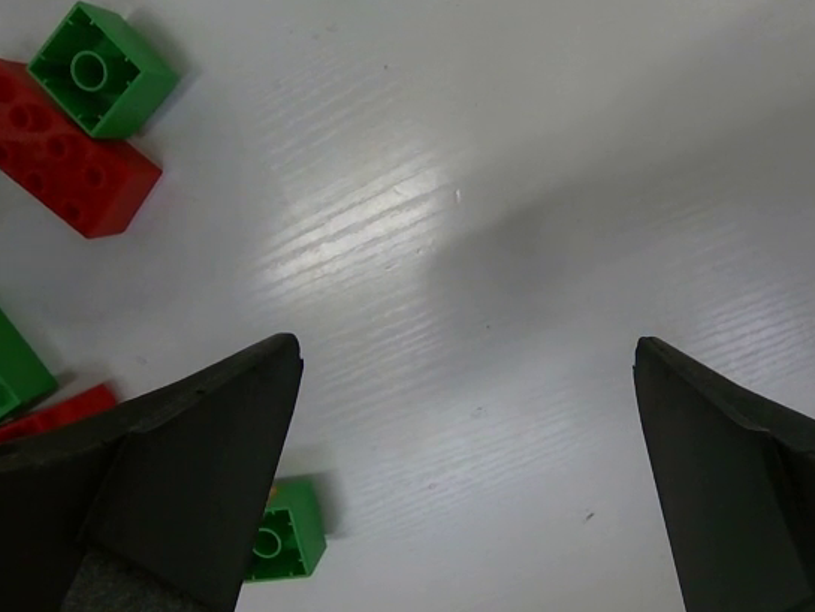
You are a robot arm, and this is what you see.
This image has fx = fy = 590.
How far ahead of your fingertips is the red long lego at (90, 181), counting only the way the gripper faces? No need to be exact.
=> 77 millimeters or so.
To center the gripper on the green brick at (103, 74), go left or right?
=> Confirmed: left.
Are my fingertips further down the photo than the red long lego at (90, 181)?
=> Yes.
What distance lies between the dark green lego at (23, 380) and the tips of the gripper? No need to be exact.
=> I estimate 203 millimeters.
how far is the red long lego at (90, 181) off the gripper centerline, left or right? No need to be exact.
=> I'd say 136 millimeters to the left.
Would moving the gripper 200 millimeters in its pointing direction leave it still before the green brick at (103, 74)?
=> No
